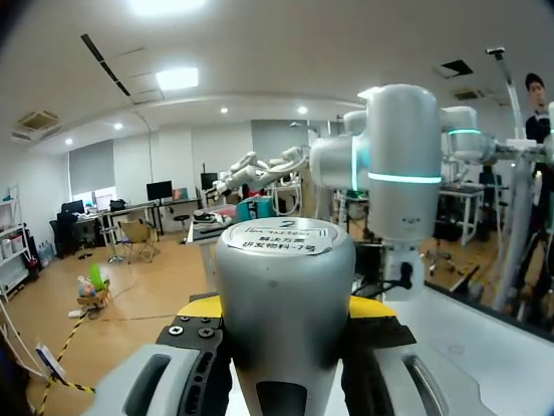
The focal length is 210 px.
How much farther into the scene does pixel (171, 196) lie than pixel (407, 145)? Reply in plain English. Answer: Behind pixel (407, 145), at a greater camera distance, sits pixel (171, 196), by 4.09 meters.
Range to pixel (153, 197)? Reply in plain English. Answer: From the viewpoint of this photo, pixel (153, 197) is 3.96 meters away.
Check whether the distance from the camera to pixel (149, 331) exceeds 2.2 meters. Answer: No
